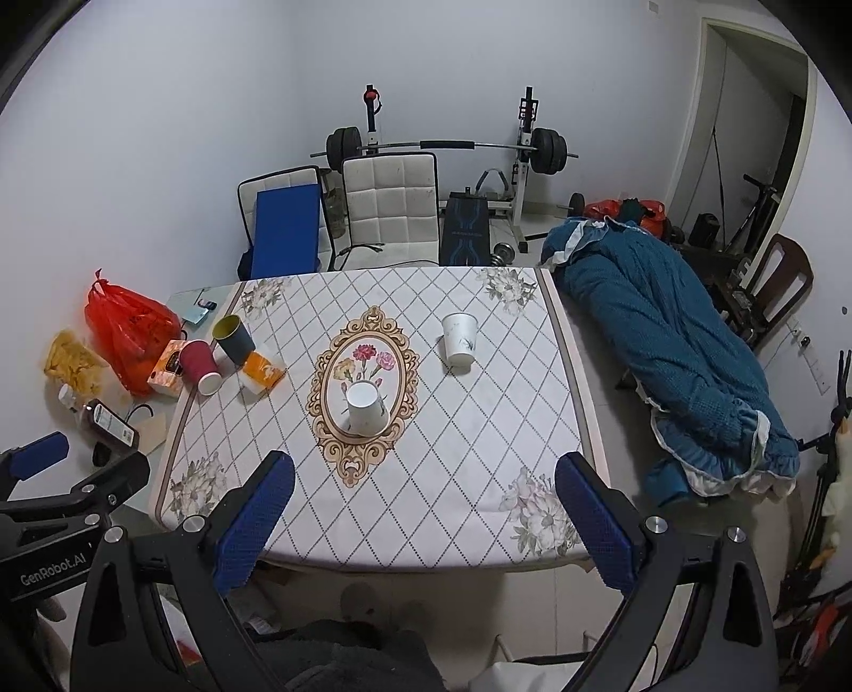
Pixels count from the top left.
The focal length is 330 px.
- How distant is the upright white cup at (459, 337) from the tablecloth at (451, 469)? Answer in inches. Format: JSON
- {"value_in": 10.1}
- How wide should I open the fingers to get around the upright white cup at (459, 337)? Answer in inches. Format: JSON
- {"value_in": 2.6}
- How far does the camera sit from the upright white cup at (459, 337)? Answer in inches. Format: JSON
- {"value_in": 25.2}
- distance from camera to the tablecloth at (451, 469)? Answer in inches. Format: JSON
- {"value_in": 20.1}
